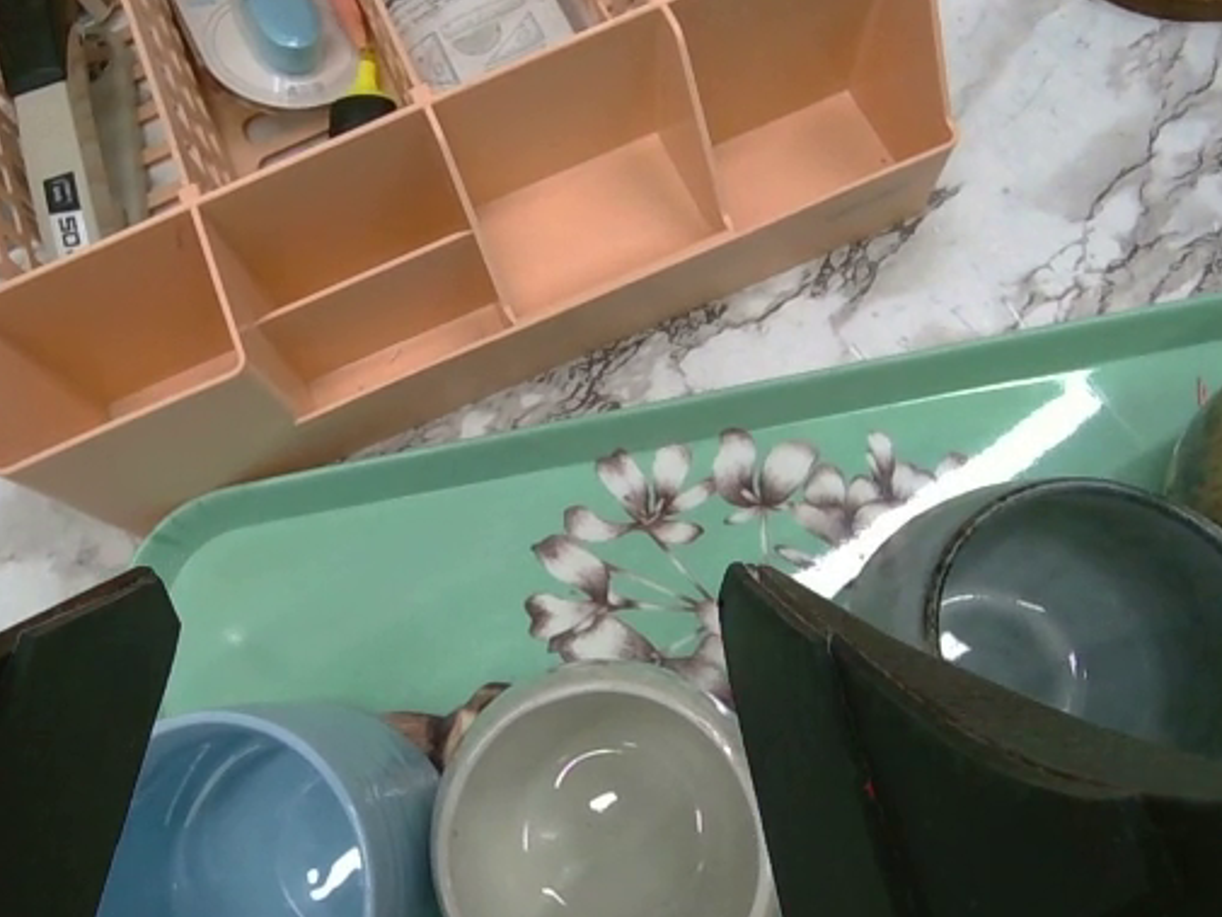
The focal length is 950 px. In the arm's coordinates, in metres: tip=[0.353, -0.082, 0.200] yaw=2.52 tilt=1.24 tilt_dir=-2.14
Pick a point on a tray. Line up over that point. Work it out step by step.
Tray: at (434, 555)
Where the gripper would land: (523, 678)
Offset right in the image ≈ -0.041 m
Offset up in the image ≈ 0.056 m
Image right, in the arm's axes = (cos(yaw), sin(yaw)) = (cos(2.52), sin(2.52)) = (-0.813, 0.582)
Image up, in the arm's axes = (-sin(yaw), cos(yaw)) = (-0.582, -0.813)
Move = offset right × image right + offset up × image up = -0.041 × (-0.813, 0.582) + 0.056 × (-0.582, -0.813) = (0.001, -0.069) m
New position = tip + move = (0.353, -0.082) + (0.001, -0.069) = (0.354, -0.151) m
Length of the move = √(0.001² + (-0.069)²) = 0.069 m
Lined up to begin with (within 0.02 m)? 0.069 ≥ 0.02, so no
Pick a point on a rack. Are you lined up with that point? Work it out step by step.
Rack: at (579, 192)
Where the gripper would land: (523, 678)
Offset right in the image ≈ 0.019 m
Offset up in the image ≈ 0.182 m
Image right, in the arm's axes = (cos(yaw), sin(yaw)) = (cos(2.52), sin(2.52)) = (-0.813, 0.582)
Image up, in the arm's axes = (-sin(yaw), cos(yaw)) = (-0.582, -0.813)
Move = offset right × image right + offset up × image up = 0.019 × (-0.813, 0.582) + 0.182 × (-0.582, -0.813) = (-0.121, -0.137) m
New position = tip + move = (0.353, -0.082) + (-0.121, -0.137) = (0.232, -0.219) m
Length of the move = √((-0.121)² + (-0.137)²) = 0.183 m
Lined up (within 0.02 m)? 0.183 ≥ 0.02, so no
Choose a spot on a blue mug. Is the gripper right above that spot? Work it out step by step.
Blue mug: at (226, 884)
Where the gripper would land: (523, 678)
Offset right in the image ≈ -0.111 m
Offset up in the image ≈ -0.053 m
Image right, in the arm's axes = (cos(yaw), sin(yaw)) = (cos(2.52), sin(2.52)) = (-0.813, 0.582)
Image up, in the arm's axes = (-sin(yaw), cos(yaw)) = (-0.582, -0.813)
Move = offset right × image right + offset up × image up = -0.111 × (-0.813, 0.582) + (-0.053) × (-0.582, -0.813) = (0.121, -0.022) m
New position = tip + move = (0.353, -0.082) + (0.121, -0.022) = (0.474, -0.104) m
Length of the move = √(0.121² + (-0.022)²) = 0.123 m
Lined up (within 0.02 m)? 0.123 ≥ 0.02, so no
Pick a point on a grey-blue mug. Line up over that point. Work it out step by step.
Grey-blue mug: at (1073, 615)
Where the gripper would land: (523, 678)
Offset right in the image ≈ 0.157 m
Offset up in the image ≈ 0.021 m
Image right, in the arm's axes = (cos(yaw), sin(yaw)) = (cos(2.52), sin(2.52)) = (-0.813, 0.582)
Image up, in the arm's axes = (-sin(yaw), cos(yaw)) = (-0.582, -0.813)
Move = offset right × image right + offset up × image up = 0.157 × (-0.813, 0.582) + 0.021 × (-0.582, -0.813) = (-0.140, 0.074) m
New position = tip + move = (0.353, -0.082) + (-0.140, 0.074) = (0.213, -0.008) m
Length of the move = √((-0.140)² + 0.074²) = 0.158 m
Lined up to begin with (within 0.02 m)? 0.158 ≥ 0.02, so no
